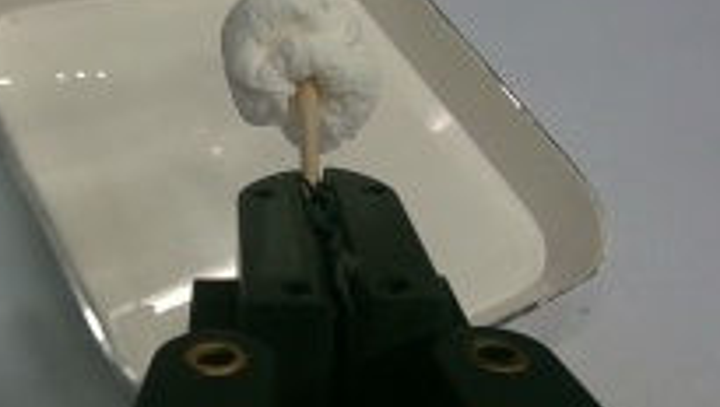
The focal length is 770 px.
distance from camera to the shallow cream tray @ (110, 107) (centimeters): 20.2
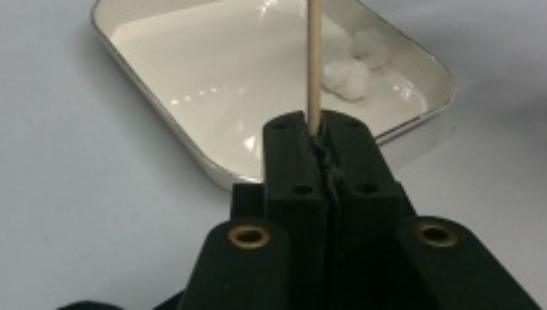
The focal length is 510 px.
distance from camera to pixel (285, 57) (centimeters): 28.2
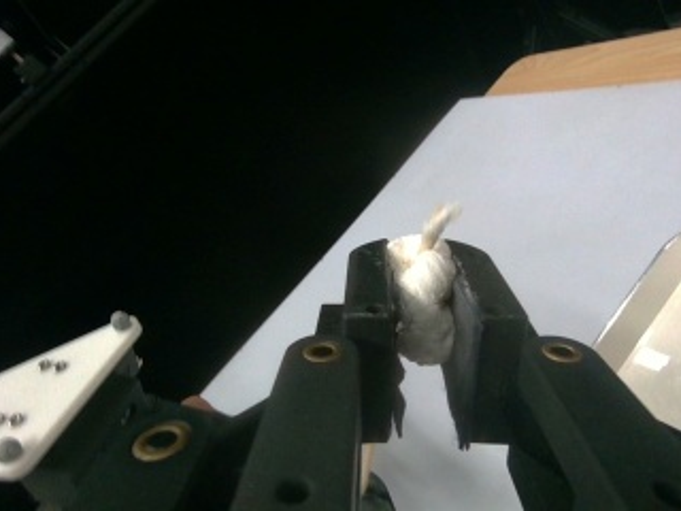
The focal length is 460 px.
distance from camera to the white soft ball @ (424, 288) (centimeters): 9.2
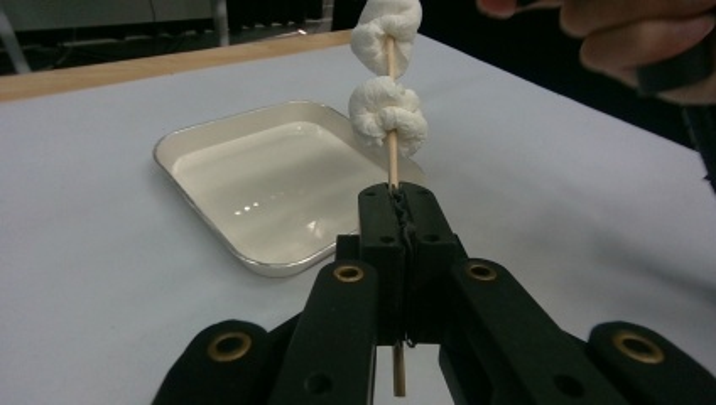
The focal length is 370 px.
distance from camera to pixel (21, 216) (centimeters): 21.1
